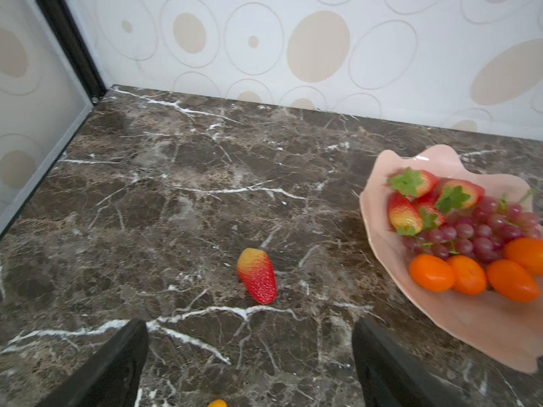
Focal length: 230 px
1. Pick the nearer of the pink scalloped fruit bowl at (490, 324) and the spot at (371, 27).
the pink scalloped fruit bowl at (490, 324)
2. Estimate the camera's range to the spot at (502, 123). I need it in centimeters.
50.6 centimeters
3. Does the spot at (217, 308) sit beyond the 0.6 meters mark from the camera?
no
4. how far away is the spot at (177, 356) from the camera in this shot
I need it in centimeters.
22.9 centimeters
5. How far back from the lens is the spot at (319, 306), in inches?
11.0 inches
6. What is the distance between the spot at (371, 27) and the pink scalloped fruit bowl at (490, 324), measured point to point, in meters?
0.407 meters
